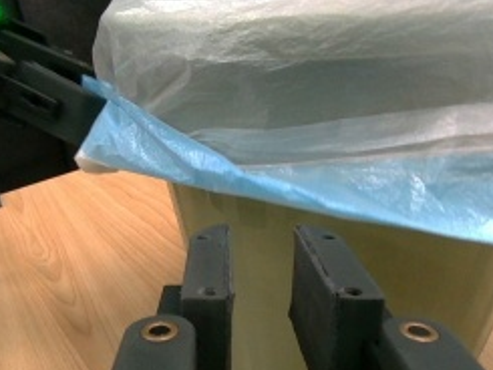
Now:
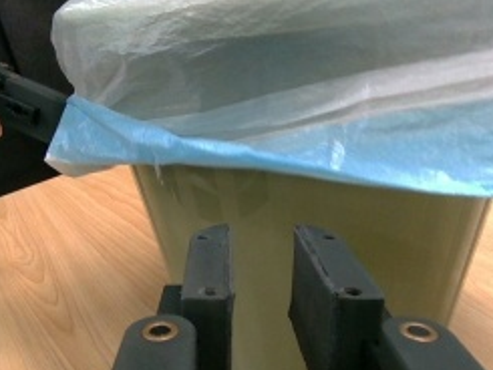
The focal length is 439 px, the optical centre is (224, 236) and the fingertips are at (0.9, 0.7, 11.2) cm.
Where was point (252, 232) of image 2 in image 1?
[279, 248]
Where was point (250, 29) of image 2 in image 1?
[337, 48]
